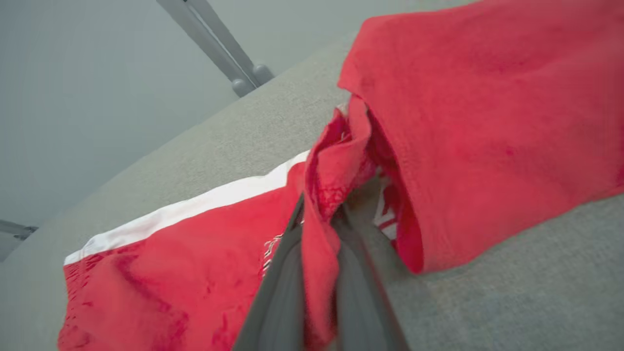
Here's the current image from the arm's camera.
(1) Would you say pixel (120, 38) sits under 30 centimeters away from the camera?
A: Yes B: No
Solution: B
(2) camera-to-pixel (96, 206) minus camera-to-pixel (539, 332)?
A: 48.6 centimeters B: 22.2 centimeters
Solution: B
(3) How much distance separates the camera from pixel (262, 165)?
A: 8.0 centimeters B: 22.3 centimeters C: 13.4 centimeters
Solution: B
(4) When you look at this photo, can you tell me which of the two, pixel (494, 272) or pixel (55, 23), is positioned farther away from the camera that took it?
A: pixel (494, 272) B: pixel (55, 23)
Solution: B
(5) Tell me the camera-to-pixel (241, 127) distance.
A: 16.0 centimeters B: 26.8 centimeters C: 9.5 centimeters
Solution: B
